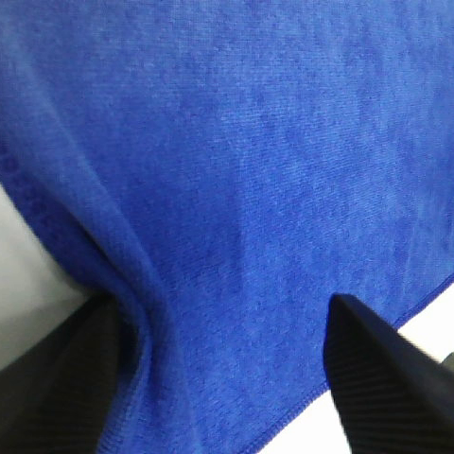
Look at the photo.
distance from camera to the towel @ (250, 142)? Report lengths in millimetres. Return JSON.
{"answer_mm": 155}
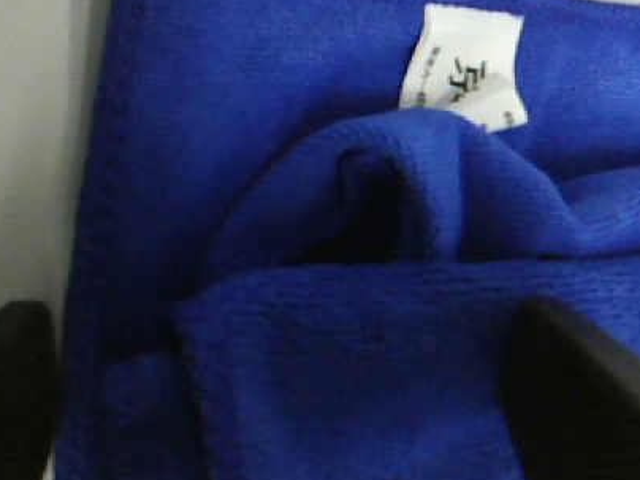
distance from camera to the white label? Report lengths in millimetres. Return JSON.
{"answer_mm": 155}
